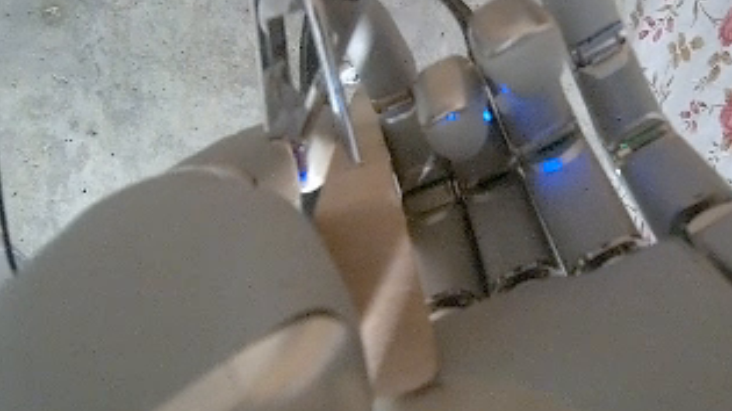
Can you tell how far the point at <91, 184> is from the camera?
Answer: About 853 mm.
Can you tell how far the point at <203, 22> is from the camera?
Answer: About 823 mm.
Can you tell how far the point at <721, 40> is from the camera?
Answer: About 624 mm.
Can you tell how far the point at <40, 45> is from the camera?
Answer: About 801 mm.
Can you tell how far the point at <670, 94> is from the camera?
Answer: About 719 mm.
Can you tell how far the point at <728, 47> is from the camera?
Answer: About 612 mm.
